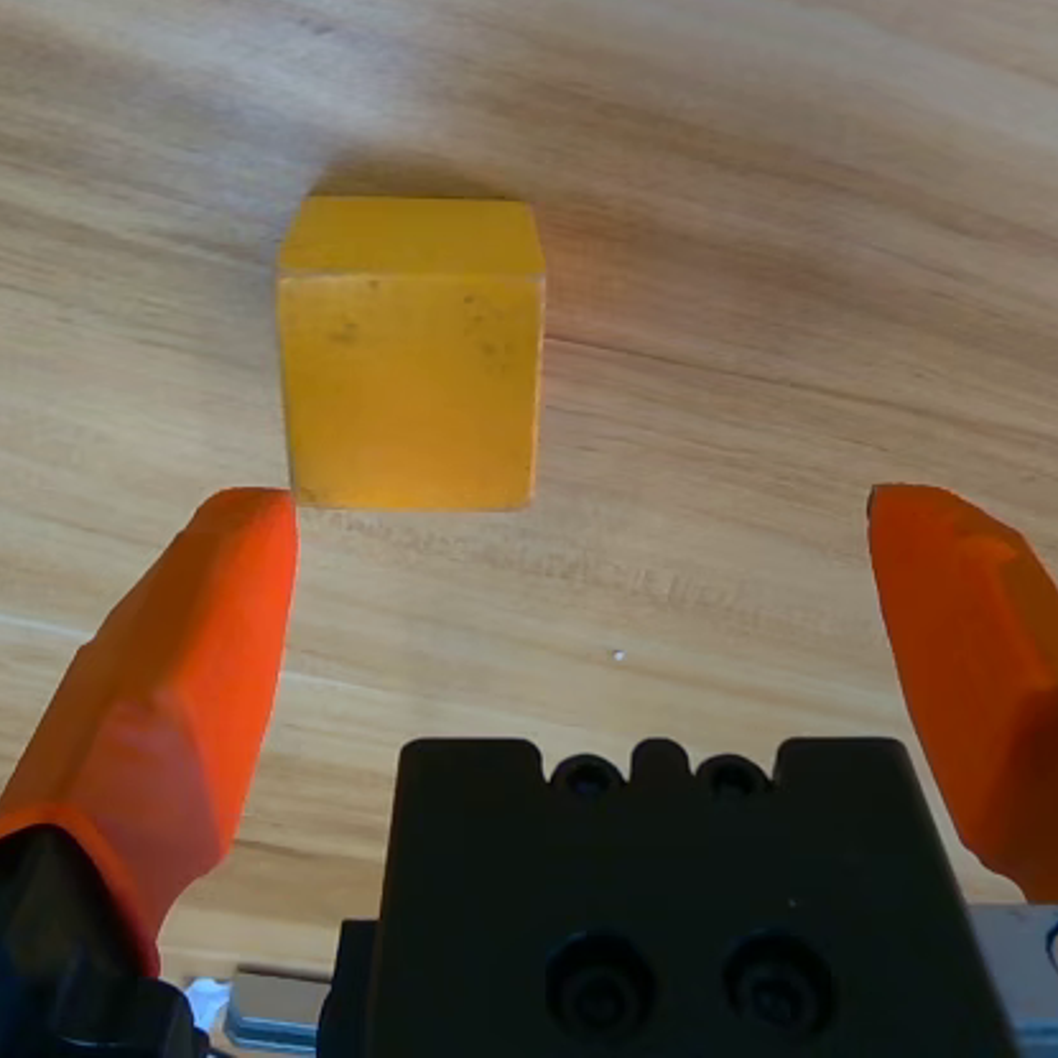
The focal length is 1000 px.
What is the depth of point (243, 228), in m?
0.175
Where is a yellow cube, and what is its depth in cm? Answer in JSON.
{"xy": [411, 299], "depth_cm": 14.3}
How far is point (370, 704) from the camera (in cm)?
23.5
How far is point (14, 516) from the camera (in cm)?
20.3
